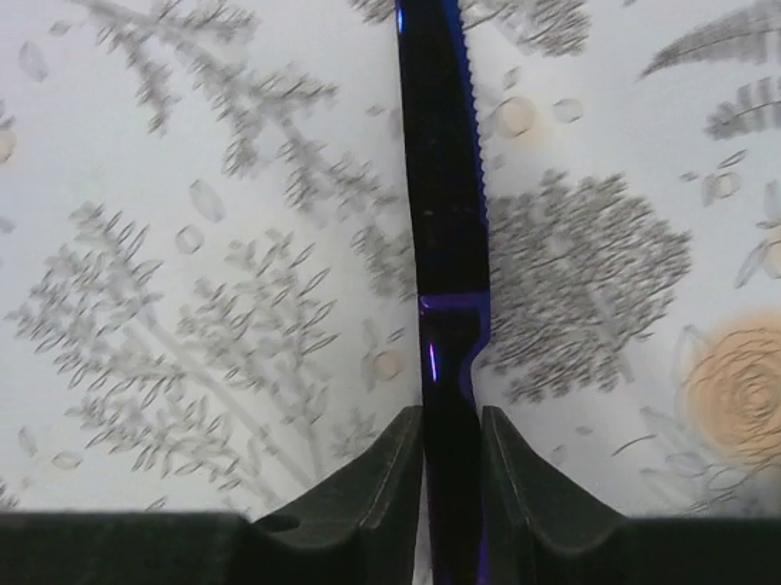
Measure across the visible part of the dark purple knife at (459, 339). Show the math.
Actual span ≈ 1.7 cm
Edge pixels: (420, 342), (486, 338)
Apparent span = √((486 − 420)² + (342 − 338)²) = 66 px
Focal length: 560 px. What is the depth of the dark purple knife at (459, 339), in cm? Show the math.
Distance = focal length × actual span / apparent span = 560 × 1.7 / 66 = 14.4 cm
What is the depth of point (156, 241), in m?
0.148
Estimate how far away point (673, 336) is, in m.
0.149
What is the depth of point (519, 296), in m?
0.148
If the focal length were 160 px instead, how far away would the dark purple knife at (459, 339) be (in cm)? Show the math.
Distance = focal length × actual span / apparent span = 160 × 1.7 / 66 = 4.1 cm
